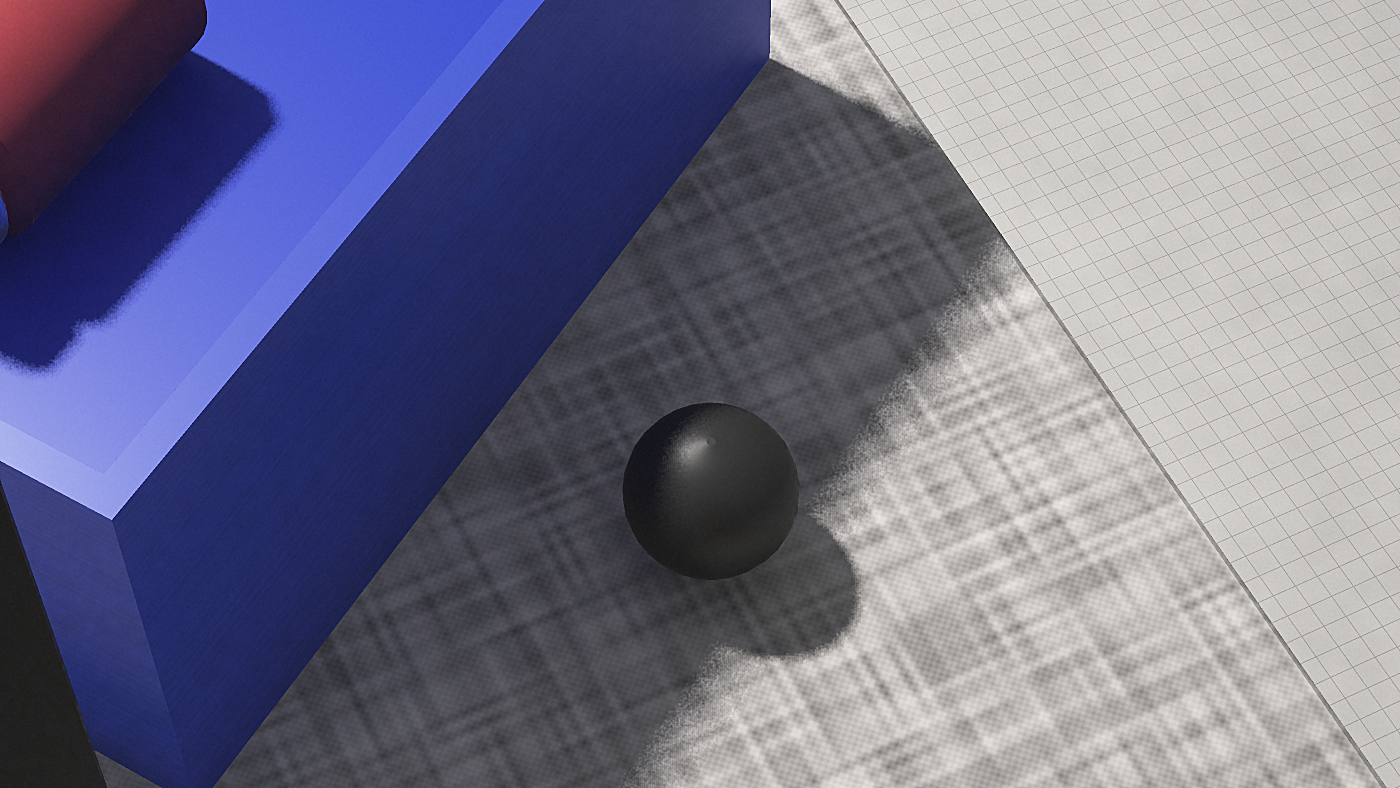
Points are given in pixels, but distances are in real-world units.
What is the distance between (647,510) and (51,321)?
0.170 m

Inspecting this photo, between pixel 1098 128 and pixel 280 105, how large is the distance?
2.826ft

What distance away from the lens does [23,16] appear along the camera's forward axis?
2.398 ft

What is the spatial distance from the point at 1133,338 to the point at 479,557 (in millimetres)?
842

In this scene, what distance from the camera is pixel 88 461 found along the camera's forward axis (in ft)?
2.381

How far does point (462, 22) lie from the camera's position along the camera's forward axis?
0.807 meters

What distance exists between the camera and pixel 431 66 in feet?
2.619

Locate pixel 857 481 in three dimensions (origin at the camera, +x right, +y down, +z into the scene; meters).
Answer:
(0.038, 0.021, 0.726)

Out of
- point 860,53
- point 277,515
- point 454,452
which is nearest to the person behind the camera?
point 277,515

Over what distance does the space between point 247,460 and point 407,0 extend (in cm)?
22.7

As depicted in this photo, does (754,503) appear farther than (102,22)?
No

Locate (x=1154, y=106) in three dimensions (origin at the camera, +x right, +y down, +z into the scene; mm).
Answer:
(242, -153, 1596)

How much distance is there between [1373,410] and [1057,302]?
0.166 meters

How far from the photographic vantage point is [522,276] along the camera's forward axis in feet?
2.338

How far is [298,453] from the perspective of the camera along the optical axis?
25.26 inches

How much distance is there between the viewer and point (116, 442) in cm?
72.9

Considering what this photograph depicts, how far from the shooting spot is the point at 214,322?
0.750 m

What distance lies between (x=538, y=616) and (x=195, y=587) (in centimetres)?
10.5

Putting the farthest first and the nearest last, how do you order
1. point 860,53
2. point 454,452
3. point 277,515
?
1. point 860,53
2. point 454,452
3. point 277,515

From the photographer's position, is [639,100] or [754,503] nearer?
[754,503]

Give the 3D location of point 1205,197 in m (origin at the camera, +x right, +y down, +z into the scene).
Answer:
(0.263, -0.102, 1.560)

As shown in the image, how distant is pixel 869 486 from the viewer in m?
0.725

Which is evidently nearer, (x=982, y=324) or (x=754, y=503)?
(x=754, y=503)
